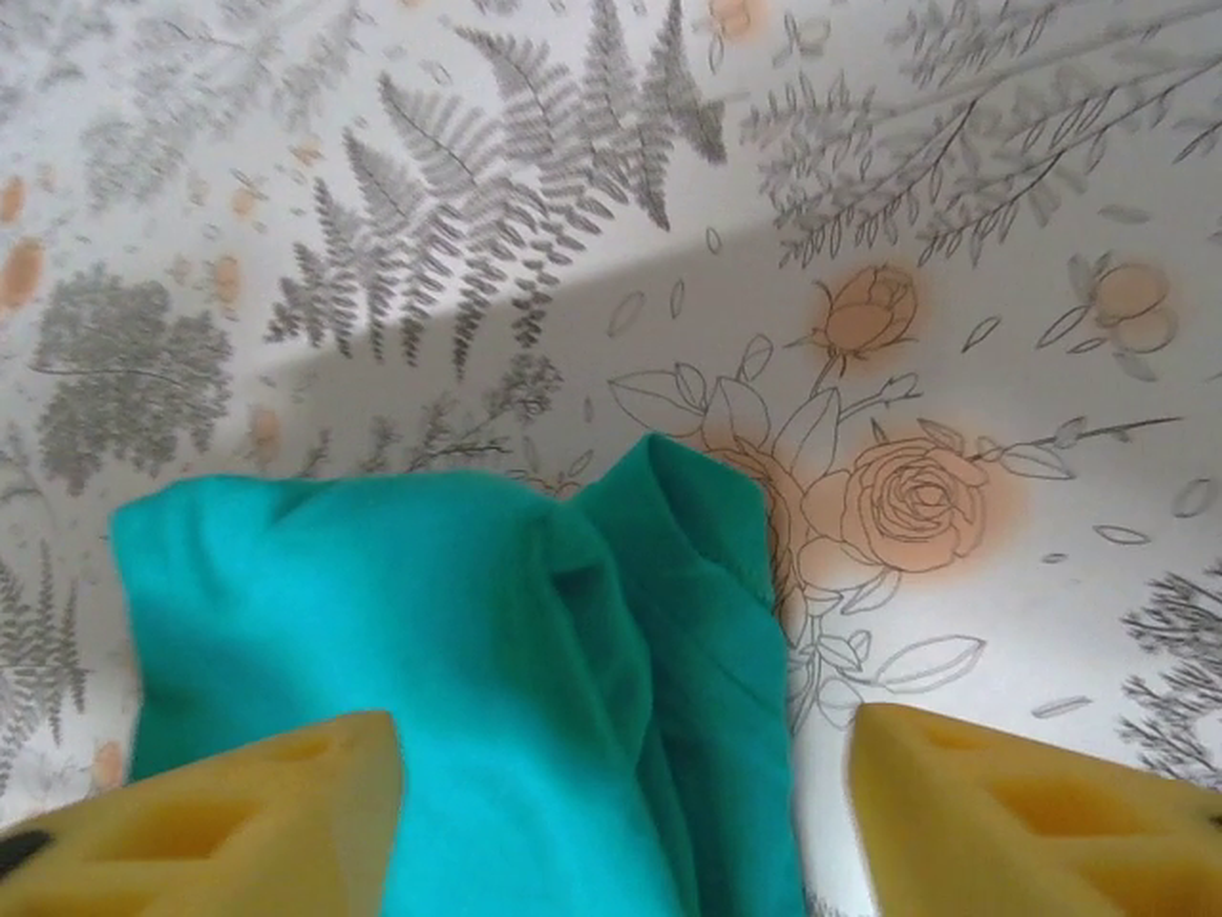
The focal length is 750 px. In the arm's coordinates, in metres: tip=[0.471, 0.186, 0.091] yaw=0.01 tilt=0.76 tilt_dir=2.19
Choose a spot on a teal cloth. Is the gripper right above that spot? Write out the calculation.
Teal cloth: at (575, 660)
Going straight down, the gripper lands at: (751, 689)
Offset right in the image ≈ -0.023 m
Offset up in the image ≈ 0.007 m
Image right, in the arm's axes = (cos(yaw), sin(yaw)) = (cos(0.01), sin(0.01)) = (1.000, 0.010)
Image up, in the arm's axes = (-sin(yaw), cos(yaw)) = (-0.010, 1.000)
Move = offset right · image right + offset up · image up = -0.023 · (1.000, 0.010) + 0.007 · (-0.010, 1.000) = (-0.023, 0.007) m
New position = tip + move = (0.471, 0.186) + (-0.023, 0.007) = (0.448, 0.193) m
Distance to move = √((-0.023)² + 0.007²) = 0.024 m
Lined up (within 0.02 m)? 0.024 ≥ 0.02, so no
